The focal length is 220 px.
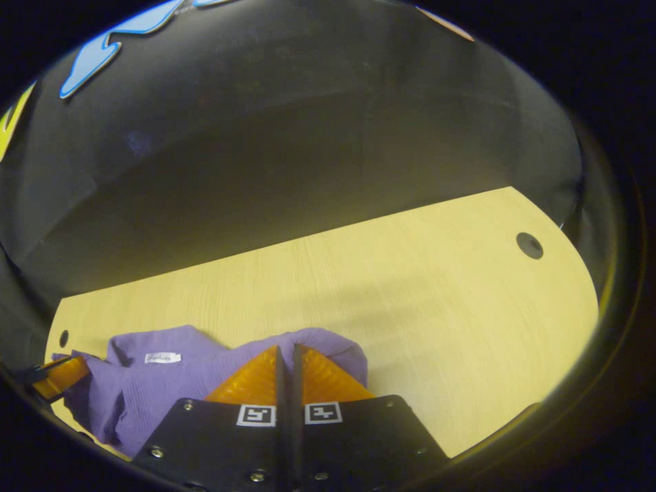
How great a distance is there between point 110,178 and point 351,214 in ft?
1.10

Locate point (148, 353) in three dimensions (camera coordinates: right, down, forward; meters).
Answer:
(-0.201, 0.145, 0.161)

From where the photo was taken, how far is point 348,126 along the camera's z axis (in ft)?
0.69

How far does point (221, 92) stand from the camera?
5.68 inches

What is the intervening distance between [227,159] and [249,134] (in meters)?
0.04

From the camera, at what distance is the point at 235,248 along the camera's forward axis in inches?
11.78

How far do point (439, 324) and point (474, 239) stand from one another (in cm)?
15.8

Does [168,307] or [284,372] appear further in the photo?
[168,307]

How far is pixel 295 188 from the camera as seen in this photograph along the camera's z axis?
0.26 meters

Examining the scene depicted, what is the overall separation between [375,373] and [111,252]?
1.361 feet

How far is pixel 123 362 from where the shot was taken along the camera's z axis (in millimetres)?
138

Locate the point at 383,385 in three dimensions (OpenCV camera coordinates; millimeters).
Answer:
(54, 132, 148)

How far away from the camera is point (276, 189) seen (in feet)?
0.82

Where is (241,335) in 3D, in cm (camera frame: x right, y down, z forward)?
(-8.6, 10.7, 19.7)

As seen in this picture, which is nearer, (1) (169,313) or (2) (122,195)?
(2) (122,195)

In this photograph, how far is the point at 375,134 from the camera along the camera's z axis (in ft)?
0.74

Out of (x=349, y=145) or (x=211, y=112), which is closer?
(x=211, y=112)

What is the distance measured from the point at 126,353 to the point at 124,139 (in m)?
0.30

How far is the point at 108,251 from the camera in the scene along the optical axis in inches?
8.75

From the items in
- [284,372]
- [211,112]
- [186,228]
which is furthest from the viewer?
[186,228]

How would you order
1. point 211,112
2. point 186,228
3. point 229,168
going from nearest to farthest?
point 211,112 < point 229,168 < point 186,228

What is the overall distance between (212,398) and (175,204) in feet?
0.81

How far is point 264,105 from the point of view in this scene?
171mm
